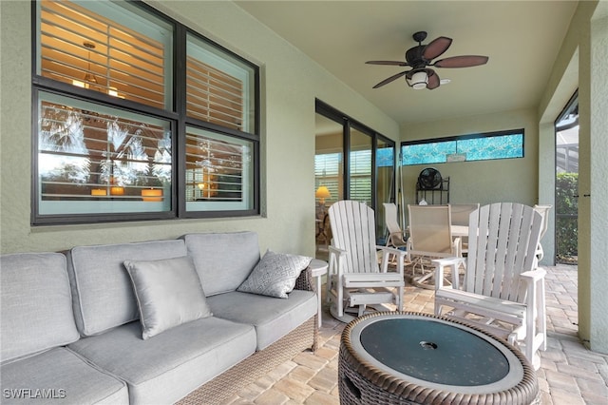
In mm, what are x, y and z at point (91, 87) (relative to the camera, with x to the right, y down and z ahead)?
(-1360, -733, 1944)

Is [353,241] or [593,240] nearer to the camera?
[593,240]

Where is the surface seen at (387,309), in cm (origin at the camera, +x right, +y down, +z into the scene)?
(85, 109, 310)

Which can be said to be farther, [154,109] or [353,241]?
[353,241]

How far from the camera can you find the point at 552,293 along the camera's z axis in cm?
375

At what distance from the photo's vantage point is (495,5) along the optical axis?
278cm

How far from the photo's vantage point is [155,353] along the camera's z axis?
1328mm

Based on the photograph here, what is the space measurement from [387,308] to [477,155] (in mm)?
4807

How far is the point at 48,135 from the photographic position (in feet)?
5.77

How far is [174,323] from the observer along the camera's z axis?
5.23 ft

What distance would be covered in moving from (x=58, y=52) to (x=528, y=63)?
197 inches

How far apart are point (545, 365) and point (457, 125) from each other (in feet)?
17.9

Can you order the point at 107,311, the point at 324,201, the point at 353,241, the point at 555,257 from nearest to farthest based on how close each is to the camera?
the point at 107,311 → the point at 353,241 → the point at 324,201 → the point at 555,257

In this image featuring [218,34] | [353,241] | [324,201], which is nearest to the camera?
[218,34]

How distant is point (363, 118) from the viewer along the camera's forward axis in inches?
208

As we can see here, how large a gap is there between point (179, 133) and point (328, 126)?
99.1 inches

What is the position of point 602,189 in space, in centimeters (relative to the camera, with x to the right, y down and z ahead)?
(230, -10, 233)

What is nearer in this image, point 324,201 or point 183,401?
point 183,401

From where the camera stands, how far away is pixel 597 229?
2.35 meters

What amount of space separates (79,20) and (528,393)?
297 cm

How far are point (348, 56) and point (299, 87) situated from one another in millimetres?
754

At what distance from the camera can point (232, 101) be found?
3.01 m

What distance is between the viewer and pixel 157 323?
1.52 meters
